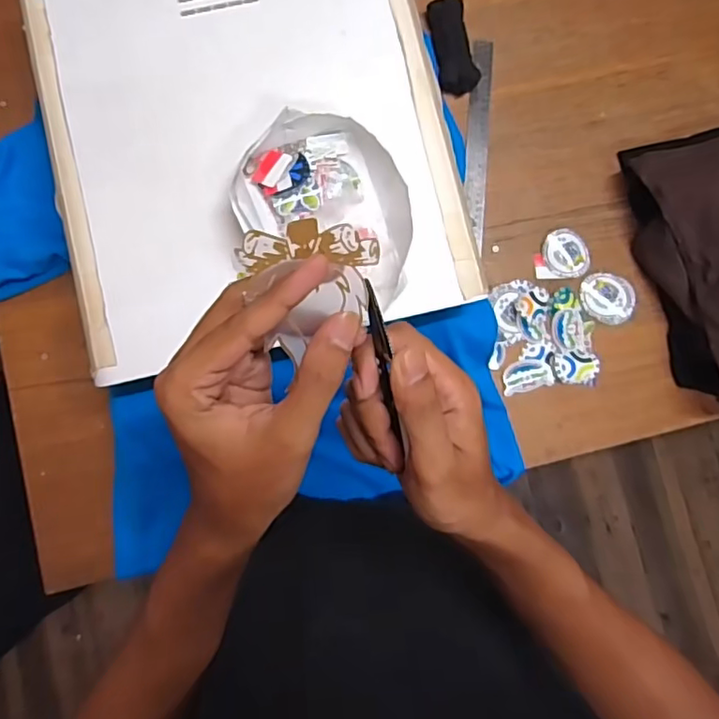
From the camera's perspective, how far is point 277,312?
0.832 feet

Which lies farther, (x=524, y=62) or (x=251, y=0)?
(x=524, y=62)

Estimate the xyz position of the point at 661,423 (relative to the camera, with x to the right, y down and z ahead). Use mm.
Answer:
(378, 76, 779)

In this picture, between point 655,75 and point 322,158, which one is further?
point 655,75

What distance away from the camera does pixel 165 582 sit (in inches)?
12.22

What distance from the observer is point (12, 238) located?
67.5 centimetres

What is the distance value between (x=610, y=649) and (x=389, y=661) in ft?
0.474

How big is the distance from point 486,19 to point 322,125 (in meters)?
0.403

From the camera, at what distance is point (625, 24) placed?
800mm

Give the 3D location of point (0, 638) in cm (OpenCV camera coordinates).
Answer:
(-60.9, 46.8, 96.5)

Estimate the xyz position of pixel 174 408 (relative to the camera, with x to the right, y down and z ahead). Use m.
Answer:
(-0.085, 0.021, 0.260)

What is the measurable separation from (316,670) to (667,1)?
3.034ft

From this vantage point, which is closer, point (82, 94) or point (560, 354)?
point (82, 94)

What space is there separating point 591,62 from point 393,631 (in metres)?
0.760

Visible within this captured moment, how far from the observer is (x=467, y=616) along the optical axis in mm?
430

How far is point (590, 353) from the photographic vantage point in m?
0.758

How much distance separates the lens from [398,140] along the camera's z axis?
0.586 meters

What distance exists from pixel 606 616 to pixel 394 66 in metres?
0.515

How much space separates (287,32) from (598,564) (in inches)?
58.06

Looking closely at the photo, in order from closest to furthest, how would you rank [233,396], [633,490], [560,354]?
1. [233,396]
2. [560,354]
3. [633,490]

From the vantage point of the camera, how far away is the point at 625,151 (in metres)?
0.784

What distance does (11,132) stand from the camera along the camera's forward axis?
708 mm

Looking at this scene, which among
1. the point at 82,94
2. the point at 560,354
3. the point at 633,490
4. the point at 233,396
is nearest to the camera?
the point at 233,396
